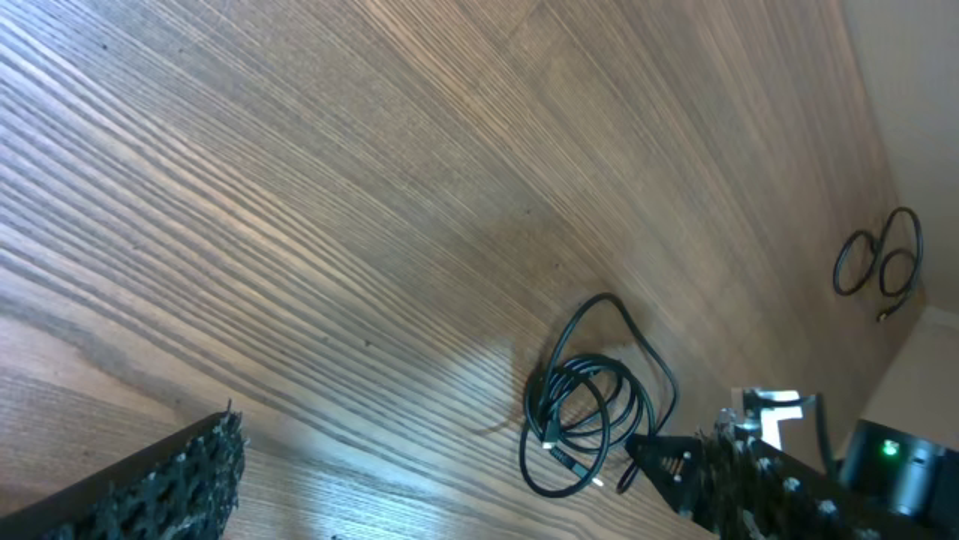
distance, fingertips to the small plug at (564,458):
17 in
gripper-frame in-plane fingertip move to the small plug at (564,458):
right by 3 in / down by 12 in
